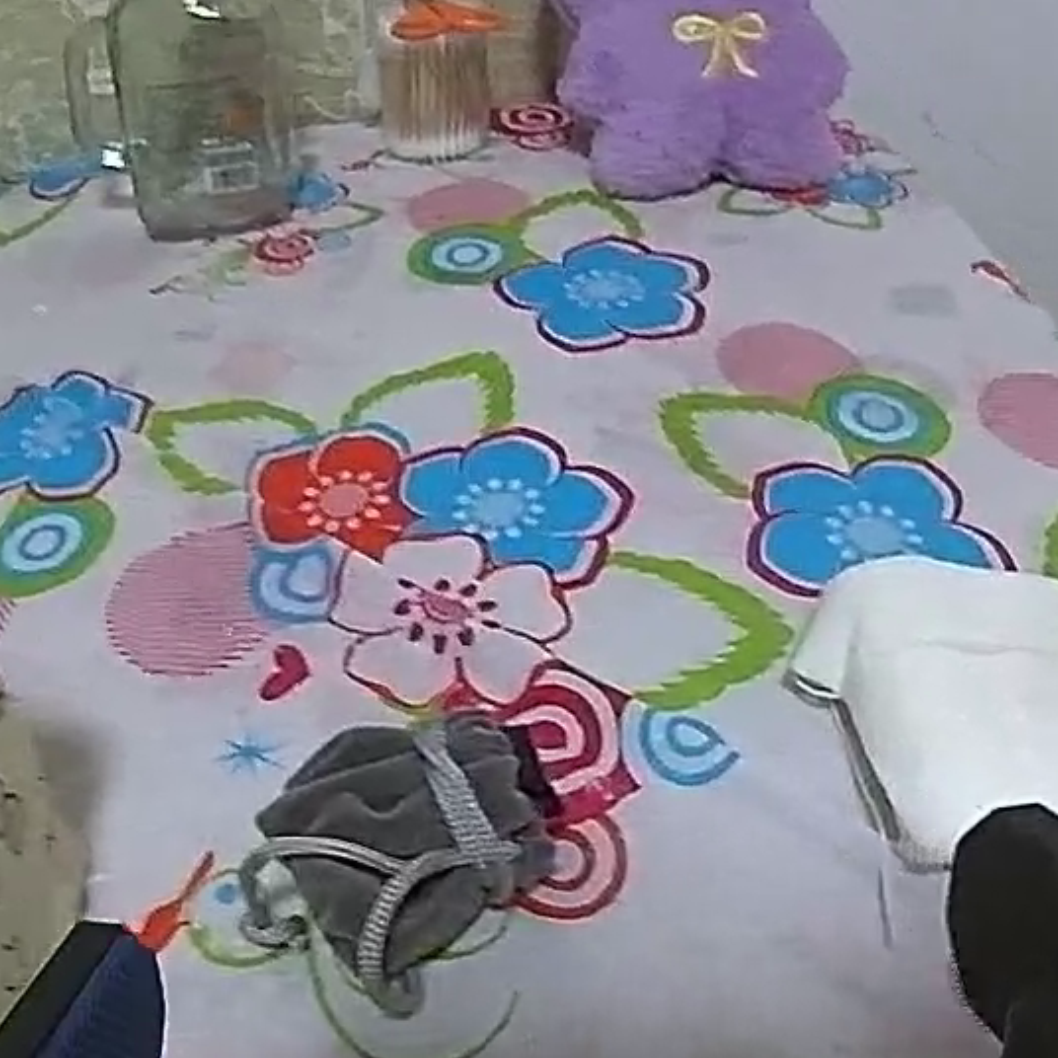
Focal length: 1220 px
**Question:** Does the grey drawstring pouch fit in 4 cm of space side to side?
**Answer:** no

**Question:** Which is at a greater distance from the camera, the grey drawstring pouch or the white cloth at (x=970, y=691)? Answer in a sentence.
**Answer:** The white cloth is the more distant one.

**Question:** The grey drawstring pouch at (x=399, y=833) to the white cloth at (x=970, y=691), how far? Answer in a sentence.
**Answer:** That's roughly 13.4 cm.

